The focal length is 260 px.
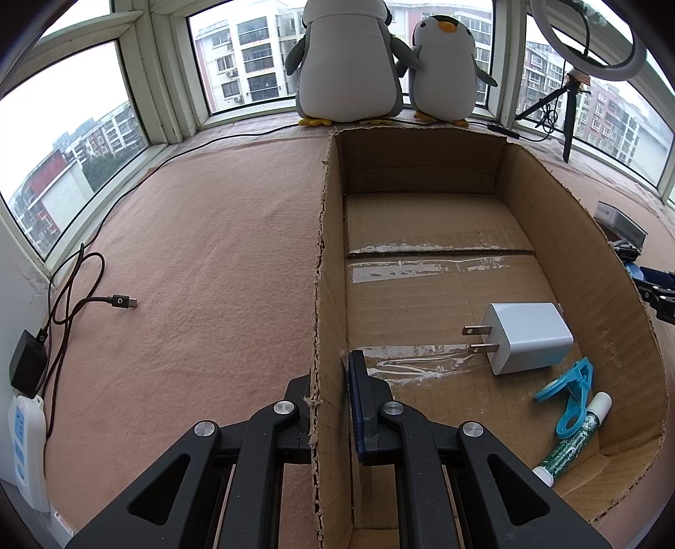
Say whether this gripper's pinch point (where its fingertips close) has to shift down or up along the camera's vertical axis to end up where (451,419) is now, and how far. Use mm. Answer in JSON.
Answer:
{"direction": "down", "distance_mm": 31}

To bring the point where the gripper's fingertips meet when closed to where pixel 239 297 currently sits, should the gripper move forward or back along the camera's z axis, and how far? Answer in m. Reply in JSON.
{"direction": "forward", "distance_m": 0.037}

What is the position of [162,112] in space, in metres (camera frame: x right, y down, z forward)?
(-0.383, -0.380, 0.369)

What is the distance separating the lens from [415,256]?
0.570ft

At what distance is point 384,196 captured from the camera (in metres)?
0.22

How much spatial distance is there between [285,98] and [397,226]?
0.48 m

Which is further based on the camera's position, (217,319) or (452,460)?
(217,319)

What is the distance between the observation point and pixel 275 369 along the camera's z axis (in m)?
0.14

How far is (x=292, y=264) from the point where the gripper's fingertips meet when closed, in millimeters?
80

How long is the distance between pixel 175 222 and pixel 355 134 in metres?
0.20

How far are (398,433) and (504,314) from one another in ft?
0.28

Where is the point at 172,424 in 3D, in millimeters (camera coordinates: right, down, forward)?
(-99, 81, 115)

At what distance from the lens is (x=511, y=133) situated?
0.36 metres

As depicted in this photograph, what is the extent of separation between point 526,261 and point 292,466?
21.0 cm

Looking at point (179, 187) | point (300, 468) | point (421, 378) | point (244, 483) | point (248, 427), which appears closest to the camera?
point (244, 483)

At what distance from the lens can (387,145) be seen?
0.19 m

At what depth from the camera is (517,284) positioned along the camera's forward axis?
6.03 inches

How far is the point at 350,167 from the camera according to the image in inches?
8.07

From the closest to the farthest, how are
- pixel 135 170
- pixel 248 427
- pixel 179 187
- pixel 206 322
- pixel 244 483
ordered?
pixel 244 483
pixel 248 427
pixel 206 322
pixel 179 187
pixel 135 170

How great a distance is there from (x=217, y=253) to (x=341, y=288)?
0.386 ft

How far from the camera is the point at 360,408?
0.08m

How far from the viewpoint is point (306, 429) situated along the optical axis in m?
0.07

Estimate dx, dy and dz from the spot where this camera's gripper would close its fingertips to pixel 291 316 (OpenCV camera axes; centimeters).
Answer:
(-2.8, -1.7, 2.6)

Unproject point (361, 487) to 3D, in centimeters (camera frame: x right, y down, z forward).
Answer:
(1.0, 9.1, 9.3)

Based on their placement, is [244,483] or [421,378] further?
[421,378]

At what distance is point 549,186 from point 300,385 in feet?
0.71

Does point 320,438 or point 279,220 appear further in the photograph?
point 279,220
